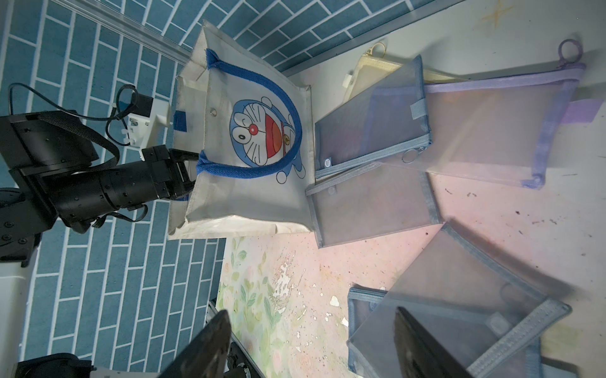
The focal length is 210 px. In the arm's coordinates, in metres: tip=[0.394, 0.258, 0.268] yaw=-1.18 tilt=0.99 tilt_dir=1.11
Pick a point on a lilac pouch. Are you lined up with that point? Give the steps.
Lilac pouch: pixel (491, 131)
Going straight down, the gripper lands at: (449, 272)
Gap right in the image ~ 0.063 m
Gap up in the image ~ 0.155 m
Image right, in the arm's axes = (cos(yaw), sin(yaw)) = (cos(-1.18), sin(-1.18)) = (0.381, -0.925)
Image up, in the arm's axes = (-sin(yaw), cos(yaw)) = (0.925, 0.381)
Move = gap right * image right + gap up * image up = 0.063 * (0.381, -0.925) + 0.155 * (0.925, 0.381) = (0.167, 0.001) m
Target = tip + move = (0.394, 0.258) + (0.167, 0.001) = (0.561, 0.259) m
Length of the move = sqrt(0.167**2 + 0.001**2) = 0.167 m
Lined up (within 0.02 m)? 0.167 >= 0.02, so no
